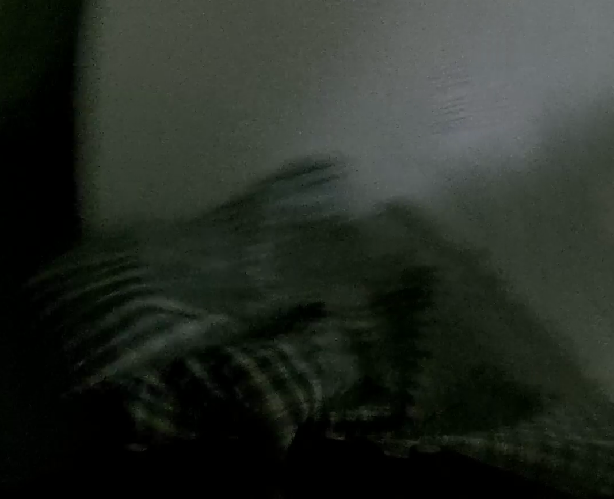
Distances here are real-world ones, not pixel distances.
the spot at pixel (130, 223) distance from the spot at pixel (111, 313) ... 3.0 inches
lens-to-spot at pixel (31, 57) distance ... 9.7 inches
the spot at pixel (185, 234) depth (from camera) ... 10.9 inches
